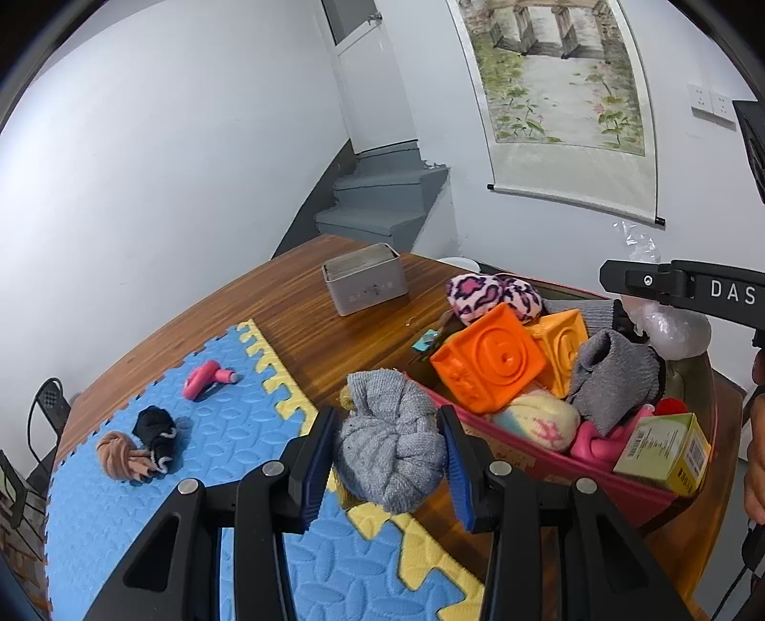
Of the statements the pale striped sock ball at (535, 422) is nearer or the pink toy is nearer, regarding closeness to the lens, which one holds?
The pale striped sock ball is nearer
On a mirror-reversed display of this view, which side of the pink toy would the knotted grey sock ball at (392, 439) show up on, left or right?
Left
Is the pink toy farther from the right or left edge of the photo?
Right
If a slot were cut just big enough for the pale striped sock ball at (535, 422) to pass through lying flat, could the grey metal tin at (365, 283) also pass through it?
No
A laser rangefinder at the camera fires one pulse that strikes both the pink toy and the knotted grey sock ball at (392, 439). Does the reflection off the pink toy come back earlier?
No
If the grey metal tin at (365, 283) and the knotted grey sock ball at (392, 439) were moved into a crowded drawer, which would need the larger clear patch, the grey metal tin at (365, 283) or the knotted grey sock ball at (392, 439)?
The grey metal tin
